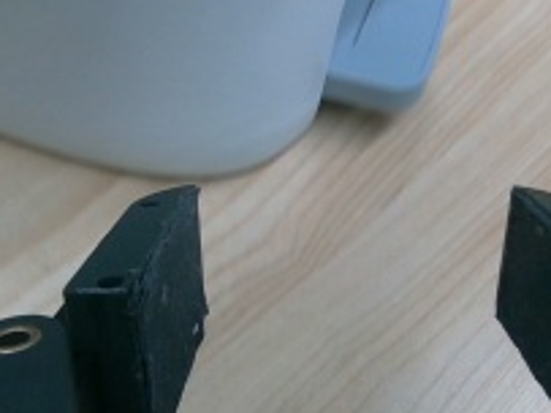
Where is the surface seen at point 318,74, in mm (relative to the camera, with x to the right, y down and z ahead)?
(14, -42, 191)

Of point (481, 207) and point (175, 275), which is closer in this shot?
point (175, 275)

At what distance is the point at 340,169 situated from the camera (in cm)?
21.1

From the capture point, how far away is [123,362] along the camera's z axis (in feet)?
0.250

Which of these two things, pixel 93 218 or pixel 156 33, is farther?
pixel 93 218

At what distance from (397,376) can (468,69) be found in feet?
0.464

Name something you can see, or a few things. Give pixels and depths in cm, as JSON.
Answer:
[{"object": "bin wall", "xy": [90, 33], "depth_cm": 16.1}]

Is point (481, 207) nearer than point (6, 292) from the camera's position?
No

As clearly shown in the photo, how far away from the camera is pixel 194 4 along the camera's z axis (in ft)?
0.486

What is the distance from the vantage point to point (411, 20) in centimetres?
21.5

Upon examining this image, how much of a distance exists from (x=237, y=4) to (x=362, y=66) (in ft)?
0.207

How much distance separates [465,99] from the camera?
238mm

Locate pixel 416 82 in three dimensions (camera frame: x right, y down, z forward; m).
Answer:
(0.047, -0.041, 0.196)

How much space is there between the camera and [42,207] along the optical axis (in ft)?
0.640

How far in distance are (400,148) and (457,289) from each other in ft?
0.197

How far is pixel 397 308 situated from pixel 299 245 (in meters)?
0.037

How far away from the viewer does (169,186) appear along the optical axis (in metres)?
0.204

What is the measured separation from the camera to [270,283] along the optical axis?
183 millimetres
